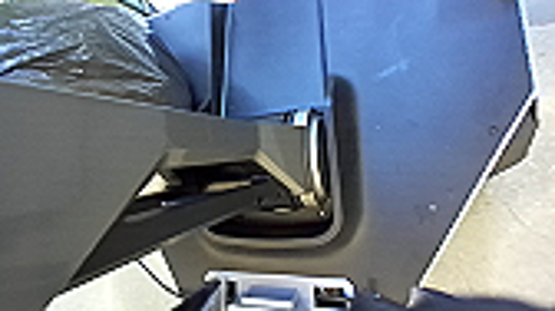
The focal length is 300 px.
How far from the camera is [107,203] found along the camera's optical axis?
13.4 cm

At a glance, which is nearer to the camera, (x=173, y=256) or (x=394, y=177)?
(x=394, y=177)

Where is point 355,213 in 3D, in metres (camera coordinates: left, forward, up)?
(-0.099, 0.378, -0.073)

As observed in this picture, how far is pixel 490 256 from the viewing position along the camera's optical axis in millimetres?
565

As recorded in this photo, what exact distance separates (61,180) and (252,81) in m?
0.345

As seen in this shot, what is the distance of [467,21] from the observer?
0.353 meters

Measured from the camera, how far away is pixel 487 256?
1.859 feet

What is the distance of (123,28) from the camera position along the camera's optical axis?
0.326 m

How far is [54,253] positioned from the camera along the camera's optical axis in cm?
11.6

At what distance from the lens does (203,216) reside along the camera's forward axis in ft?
0.663

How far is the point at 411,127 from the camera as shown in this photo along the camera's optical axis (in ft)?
1.200

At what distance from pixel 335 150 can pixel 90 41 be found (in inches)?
11.23

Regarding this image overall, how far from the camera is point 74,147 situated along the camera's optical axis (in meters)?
0.123

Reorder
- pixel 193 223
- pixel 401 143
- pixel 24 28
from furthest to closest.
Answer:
pixel 401 143 → pixel 24 28 → pixel 193 223

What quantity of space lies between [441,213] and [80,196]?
35.8cm

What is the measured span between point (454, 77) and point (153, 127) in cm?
34.8

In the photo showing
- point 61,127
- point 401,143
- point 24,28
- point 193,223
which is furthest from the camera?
point 401,143

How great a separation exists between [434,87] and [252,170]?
0.246 metres

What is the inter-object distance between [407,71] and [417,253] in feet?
0.731

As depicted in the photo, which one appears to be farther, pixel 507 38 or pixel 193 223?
pixel 507 38

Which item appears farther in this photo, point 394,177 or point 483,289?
point 483,289

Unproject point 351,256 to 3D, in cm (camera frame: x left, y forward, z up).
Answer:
(-9.5, 37.7, -12.7)

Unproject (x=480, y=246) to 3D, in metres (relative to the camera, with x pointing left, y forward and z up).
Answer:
(-0.391, 0.571, -0.174)
